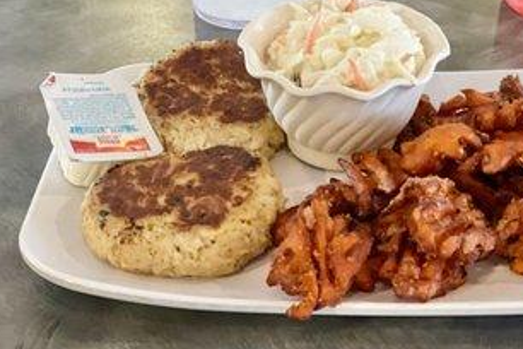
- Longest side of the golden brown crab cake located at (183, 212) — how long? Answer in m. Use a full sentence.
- Tip to tip, the golden brown crab cake located at (183, 212) measures about 0.084 m.
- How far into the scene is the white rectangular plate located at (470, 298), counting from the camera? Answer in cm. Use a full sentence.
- From where the picture was taken, the white rectangular plate located at (470, 298) is about 73.3 cm away.
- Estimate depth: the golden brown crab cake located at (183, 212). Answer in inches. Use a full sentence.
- The golden brown crab cake located at (183, 212) has a depth from the camera of 29.7 in.
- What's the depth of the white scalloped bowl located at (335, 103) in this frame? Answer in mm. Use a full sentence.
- The camera is separated from the white scalloped bowl located at (335, 103) by 793 mm.
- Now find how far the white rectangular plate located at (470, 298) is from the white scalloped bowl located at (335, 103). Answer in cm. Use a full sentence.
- The white scalloped bowl located at (335, 103) and the white rectangular plate located at (470, 298) sit about 11.3 cm from each other.
